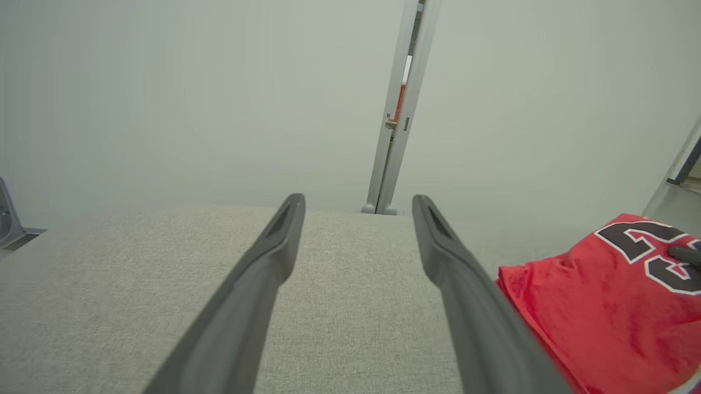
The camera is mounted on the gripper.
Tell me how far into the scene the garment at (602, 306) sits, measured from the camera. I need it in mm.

The depth is 239 mm.

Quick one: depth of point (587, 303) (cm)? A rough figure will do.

24 cm.

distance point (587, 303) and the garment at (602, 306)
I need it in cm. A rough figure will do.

Best guess: 1 cm.

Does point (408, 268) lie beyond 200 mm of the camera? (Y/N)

Y

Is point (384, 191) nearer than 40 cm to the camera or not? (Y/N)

N

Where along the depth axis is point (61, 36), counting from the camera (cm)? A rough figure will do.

Roughly 54 cm.

